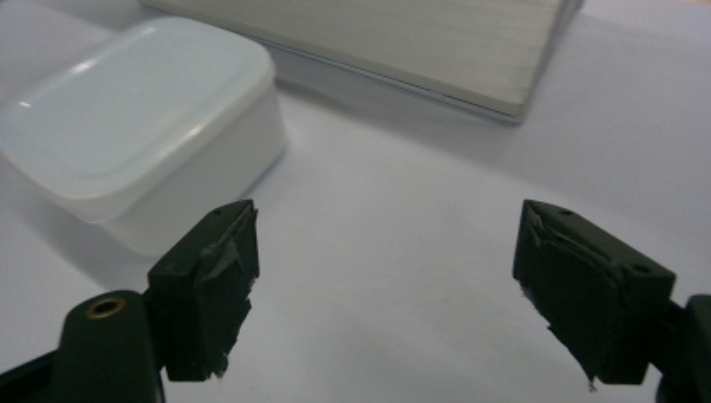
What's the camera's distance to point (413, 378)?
157 millimeters
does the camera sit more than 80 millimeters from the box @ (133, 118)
Yes
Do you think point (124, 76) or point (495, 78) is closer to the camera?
Point (124, 76)
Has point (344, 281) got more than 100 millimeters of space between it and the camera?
Yes
